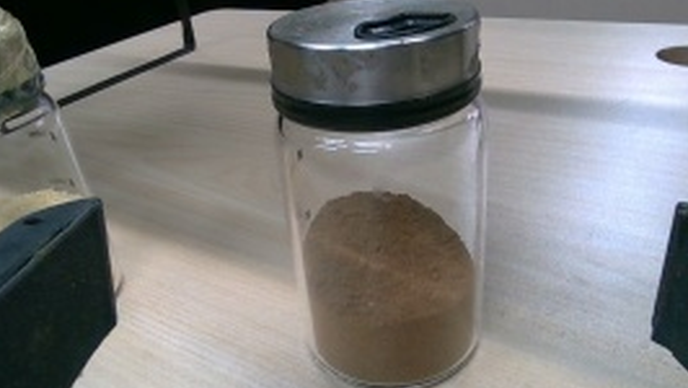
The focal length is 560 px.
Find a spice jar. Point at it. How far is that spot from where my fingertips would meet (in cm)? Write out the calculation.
Where the fingertips would meet: at (372, 211), depth: about 11.2 cm
Spice jar: at (376, 63), depth: about 12.6 cm
Forward = object depth - fingertip depth = 12.6 - 11.2 = 1.4 cm
Right of the fingertips: about 0.2 cm
Down from the fingertips: about -3.2 cm
Distance = sqrt(forward^2 + right^2 + down^2) = sqrt(1.4^2 + 0.2^2 + (-3.2)^2) = 3.5 cm
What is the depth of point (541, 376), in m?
0.173
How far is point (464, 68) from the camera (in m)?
0.135
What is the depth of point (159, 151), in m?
0.354
